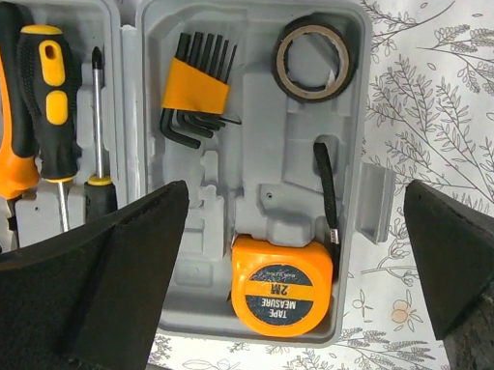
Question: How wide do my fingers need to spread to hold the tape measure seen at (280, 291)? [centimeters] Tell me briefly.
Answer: Just about 5.7 cm.

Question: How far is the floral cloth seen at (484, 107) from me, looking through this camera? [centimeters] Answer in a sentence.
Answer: The floral cloth seen at (484, 107) sits about 21.9 cm away.

